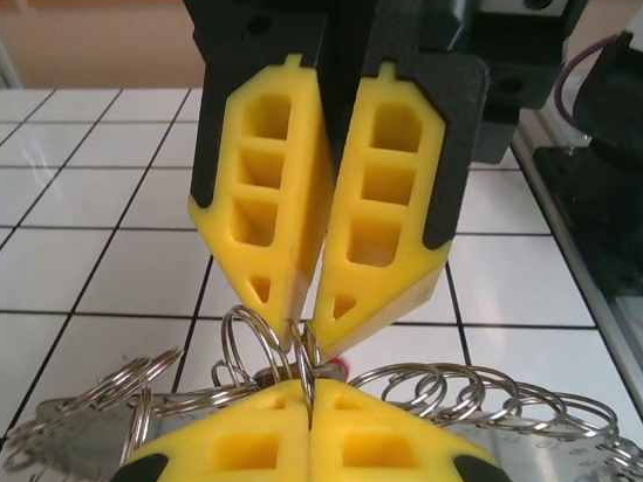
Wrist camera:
Along the camera's viewing axis, point x=66, y=36 is 66 centimeters out.
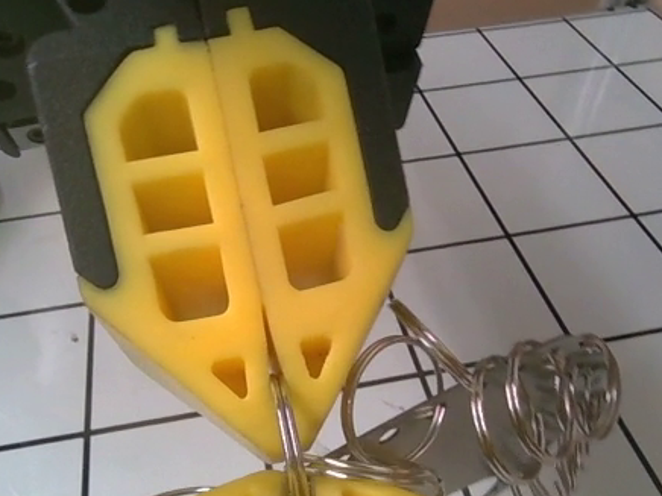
Along the camera's viewing axis, point x=96, y=440 is 33 centimeters out.
